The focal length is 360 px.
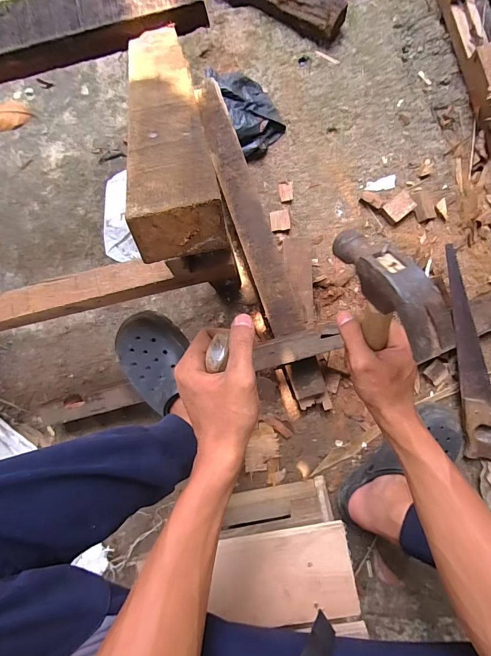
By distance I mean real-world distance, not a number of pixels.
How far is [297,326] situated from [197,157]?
1.520 ft

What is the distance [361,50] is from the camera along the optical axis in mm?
745

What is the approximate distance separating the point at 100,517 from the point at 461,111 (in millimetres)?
950

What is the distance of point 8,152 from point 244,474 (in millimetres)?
843

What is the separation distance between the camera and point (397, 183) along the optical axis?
0.730 metres

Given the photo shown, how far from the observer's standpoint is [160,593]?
0.263m

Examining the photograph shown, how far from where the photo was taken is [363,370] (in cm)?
35.1

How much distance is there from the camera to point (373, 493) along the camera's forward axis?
61.1 cm

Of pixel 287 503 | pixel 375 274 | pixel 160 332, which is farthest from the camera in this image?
pixel 287 503

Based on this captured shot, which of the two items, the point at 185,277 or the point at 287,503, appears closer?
the point at 185,277

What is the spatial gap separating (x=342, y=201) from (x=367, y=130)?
0.515ft

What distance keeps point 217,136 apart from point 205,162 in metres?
0.490

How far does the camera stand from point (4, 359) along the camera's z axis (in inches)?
29.54

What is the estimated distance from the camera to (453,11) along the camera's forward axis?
0.714 meters

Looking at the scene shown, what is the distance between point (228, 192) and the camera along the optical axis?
0.665 metres

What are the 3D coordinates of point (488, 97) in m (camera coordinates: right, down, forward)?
(0.461, -0.435, 0.676)

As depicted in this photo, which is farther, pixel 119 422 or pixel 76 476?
pixel 119 422

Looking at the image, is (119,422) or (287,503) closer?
(287,503)

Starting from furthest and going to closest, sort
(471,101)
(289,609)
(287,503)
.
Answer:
(471,101) > (287,503) > (289,609)

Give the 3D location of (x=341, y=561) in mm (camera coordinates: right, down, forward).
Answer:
(121, 294, 450)

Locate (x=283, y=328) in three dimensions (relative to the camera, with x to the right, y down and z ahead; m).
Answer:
(0.072, 0.002, 0.669)

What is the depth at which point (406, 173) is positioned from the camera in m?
0.730

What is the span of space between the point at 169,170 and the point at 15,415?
2.434 ft
